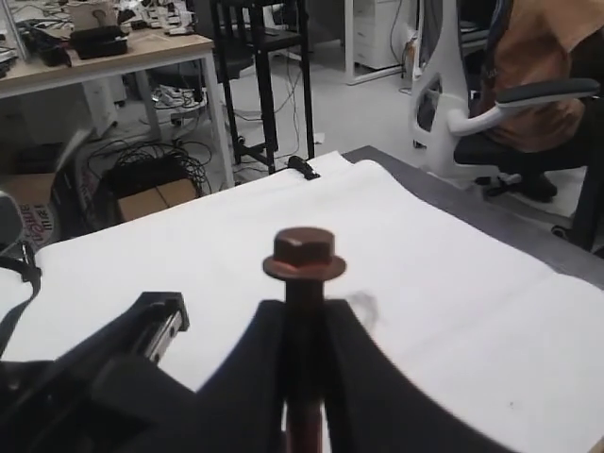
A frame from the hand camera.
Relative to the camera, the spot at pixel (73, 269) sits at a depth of 57 cm.
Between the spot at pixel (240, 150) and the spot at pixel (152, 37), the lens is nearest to the spot at pixel (152, 37).
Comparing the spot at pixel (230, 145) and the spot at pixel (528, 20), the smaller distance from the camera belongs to the spot at pixel (528, 20).
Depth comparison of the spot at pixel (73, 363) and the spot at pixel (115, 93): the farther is the spot at pixel (115, 93).
